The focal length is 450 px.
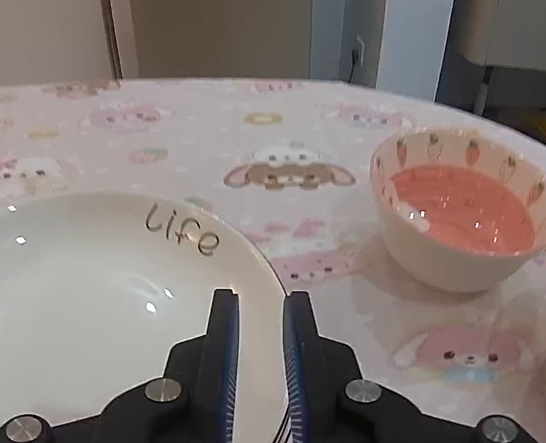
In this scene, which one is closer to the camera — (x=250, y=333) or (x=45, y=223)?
(x=250, y=333)

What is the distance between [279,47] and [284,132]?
0.951 meters

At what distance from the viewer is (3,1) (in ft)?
4.714

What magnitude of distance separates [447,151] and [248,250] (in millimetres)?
165

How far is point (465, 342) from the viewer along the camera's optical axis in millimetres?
236

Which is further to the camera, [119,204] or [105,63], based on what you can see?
[105,63]

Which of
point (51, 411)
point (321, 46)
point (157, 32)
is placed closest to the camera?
point (51, 411)

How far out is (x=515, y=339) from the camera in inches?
9.25

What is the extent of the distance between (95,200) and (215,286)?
90 mm

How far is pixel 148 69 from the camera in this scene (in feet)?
4.128

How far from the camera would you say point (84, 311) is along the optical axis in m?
0.230

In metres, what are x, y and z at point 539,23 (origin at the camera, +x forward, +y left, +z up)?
(1.317, -0.978, 0.692)

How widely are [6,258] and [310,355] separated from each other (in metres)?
0.212

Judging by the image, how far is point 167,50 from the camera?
48.11 inches

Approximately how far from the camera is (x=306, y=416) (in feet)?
0.253

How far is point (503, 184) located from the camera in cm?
28.3

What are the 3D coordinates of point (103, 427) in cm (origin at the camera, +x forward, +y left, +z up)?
(6.7, 2.8, -3.5)

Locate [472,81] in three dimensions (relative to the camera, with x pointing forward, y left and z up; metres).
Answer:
(1.921, -0.952, 0.644)

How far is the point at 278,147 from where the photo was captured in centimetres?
38.3

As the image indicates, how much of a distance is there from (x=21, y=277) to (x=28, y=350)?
0.046 metres

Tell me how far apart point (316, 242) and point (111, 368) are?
15.3cm

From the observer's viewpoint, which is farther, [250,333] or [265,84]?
[265,84]

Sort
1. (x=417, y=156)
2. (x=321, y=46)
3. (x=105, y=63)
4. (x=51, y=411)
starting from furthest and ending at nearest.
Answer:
(x=321, y=46), (x=105, y=63), (x=417, y=156), (x=51, y=411)
